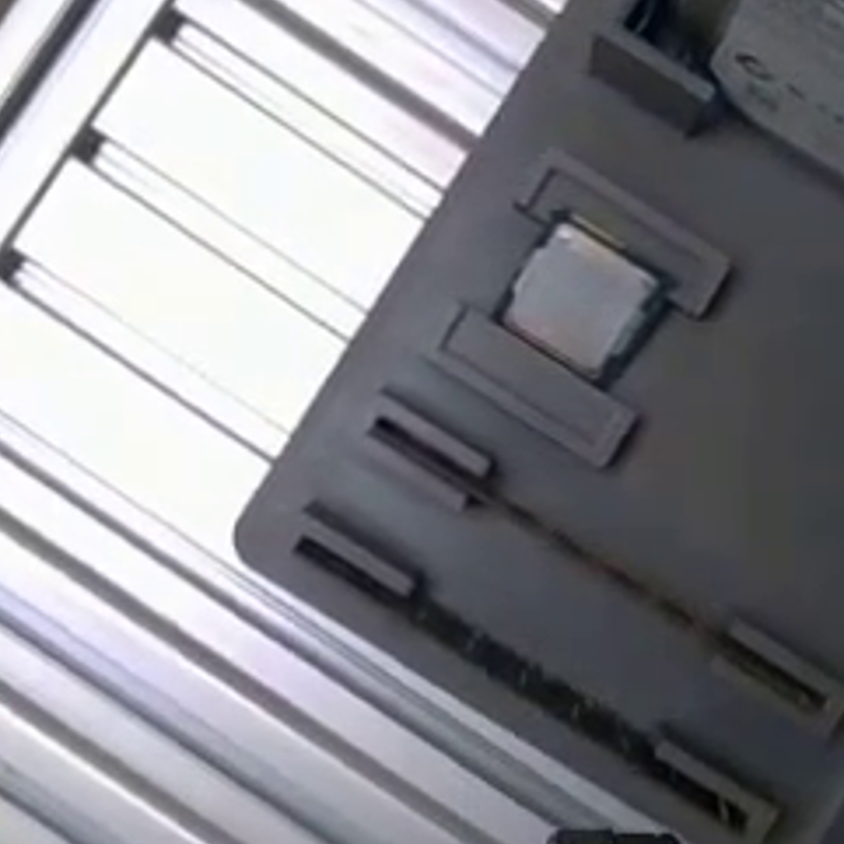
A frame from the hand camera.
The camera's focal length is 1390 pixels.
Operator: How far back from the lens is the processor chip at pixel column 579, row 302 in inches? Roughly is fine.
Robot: 14 inches from the camera.
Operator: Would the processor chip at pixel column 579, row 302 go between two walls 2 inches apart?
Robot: Yes
